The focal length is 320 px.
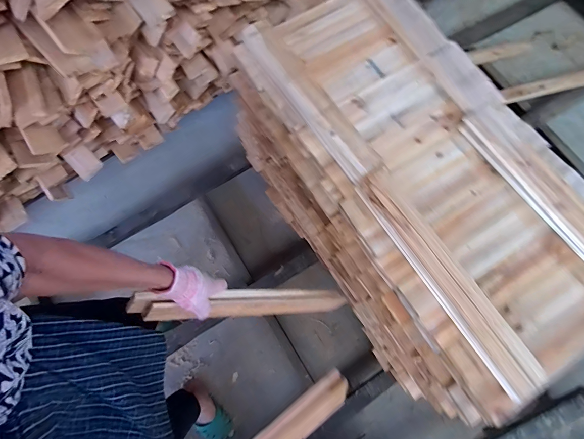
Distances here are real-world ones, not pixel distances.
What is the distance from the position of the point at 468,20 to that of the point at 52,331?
1916mm

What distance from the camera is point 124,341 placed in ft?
2.13

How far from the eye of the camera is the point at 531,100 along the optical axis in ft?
4.13

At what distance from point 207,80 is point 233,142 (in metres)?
0.32

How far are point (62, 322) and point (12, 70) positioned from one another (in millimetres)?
659

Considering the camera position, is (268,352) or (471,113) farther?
(268,352)

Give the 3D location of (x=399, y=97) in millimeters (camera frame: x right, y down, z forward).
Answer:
(265, -300, 783)

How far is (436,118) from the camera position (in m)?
0.77

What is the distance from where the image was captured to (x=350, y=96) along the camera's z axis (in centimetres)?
78.4

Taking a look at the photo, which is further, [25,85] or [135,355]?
[25,85]

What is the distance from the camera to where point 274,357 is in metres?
1.09

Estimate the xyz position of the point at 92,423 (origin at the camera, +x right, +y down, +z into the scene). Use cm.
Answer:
(-34.5, 35.1, 54.9)

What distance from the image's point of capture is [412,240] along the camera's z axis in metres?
0.65

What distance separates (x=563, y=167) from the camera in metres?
0.73

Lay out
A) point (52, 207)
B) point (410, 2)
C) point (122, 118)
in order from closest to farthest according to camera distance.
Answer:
point (410, 2) → point (122, 118) → point (52, 207)

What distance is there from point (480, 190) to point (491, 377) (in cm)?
37.4

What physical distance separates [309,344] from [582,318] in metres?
0.78

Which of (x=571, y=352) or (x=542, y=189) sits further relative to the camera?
(x=542, y=189)

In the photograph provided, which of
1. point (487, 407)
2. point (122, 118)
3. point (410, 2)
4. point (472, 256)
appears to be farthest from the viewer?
point (122, 118)

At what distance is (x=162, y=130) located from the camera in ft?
3.64

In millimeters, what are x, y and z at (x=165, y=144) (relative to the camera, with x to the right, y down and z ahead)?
(-561, -330, 1410)

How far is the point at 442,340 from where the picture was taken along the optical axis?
0.62 metres

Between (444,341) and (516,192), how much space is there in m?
0.37
